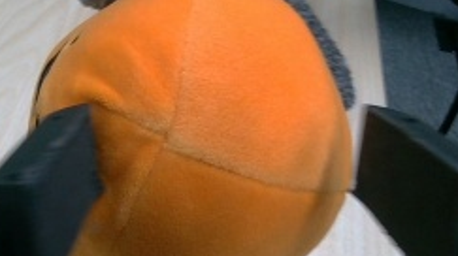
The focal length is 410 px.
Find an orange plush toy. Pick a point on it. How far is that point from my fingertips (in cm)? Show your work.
Where the fingertips would meet: at (225, 130), depth ≈ 11.4 cm
Orange plush toy: at (195, 64), depth ≈ 8.5 cm
Forward = object depth - fingertip depth = 8.5 - 11.4 = -2.9 cm
Right of the fingertips ≈ -0.9 cm
Down from the fingertips ≈ -1.6 cm
Straight-line distance = √(forward² + right² + down²) = √((-2.9)² + (-0.9)² + (-1.6)²) = 3.4 cm
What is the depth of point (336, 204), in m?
0.104
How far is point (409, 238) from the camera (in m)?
0.085
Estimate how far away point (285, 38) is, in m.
0.096
